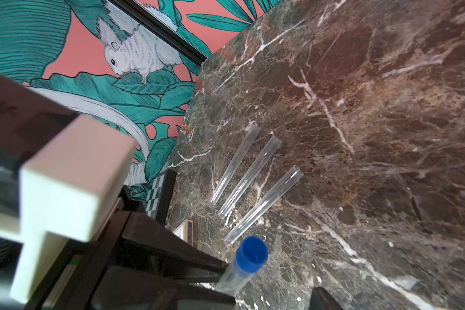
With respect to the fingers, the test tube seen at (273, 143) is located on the right.
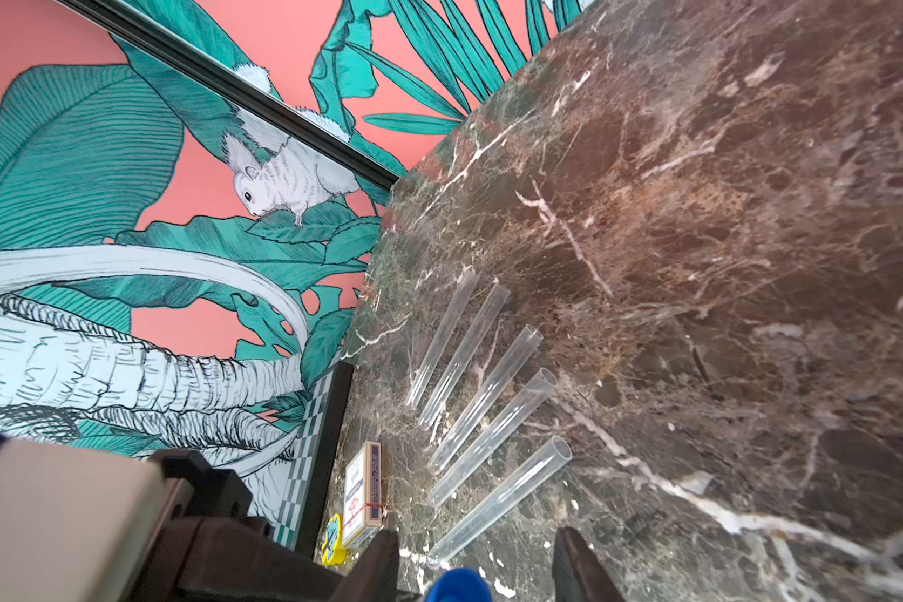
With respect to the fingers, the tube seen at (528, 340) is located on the right.
